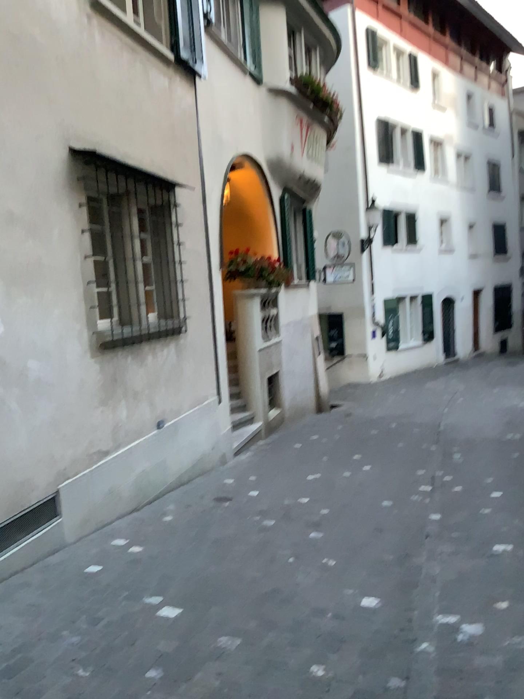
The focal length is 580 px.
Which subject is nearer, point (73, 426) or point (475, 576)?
point (475, 576)

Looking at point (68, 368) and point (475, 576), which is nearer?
point (475, 576)

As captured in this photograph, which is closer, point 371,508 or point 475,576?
point 475,576

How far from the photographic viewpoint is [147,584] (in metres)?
3.35

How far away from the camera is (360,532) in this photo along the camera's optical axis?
14.4 ft

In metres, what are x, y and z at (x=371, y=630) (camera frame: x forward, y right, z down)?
(2.84, 0.54, 1.41)

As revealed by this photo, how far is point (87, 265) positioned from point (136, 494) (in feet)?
6.46

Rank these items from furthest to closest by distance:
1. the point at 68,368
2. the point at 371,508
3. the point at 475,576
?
the point at 371,508 → the point at 68,368 → the point at 475,576

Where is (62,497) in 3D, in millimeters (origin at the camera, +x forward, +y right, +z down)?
(3971, -1352, 1058)

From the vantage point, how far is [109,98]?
472 cm

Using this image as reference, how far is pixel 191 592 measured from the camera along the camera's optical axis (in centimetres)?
324

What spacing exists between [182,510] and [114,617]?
192cm

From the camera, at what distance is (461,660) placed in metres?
2.54

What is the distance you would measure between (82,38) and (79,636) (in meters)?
4.10

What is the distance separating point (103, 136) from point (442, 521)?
4.07 meters

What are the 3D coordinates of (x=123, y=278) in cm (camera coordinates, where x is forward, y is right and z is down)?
(477, -113, -52)

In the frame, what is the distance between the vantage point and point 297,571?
3.60m

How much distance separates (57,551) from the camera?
3865 mm

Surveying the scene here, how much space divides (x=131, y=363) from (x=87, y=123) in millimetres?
1935

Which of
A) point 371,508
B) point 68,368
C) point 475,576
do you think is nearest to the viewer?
point 475,576

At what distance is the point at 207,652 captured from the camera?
8.54 ft

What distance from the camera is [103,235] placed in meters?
4.55

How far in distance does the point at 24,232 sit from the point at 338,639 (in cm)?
295
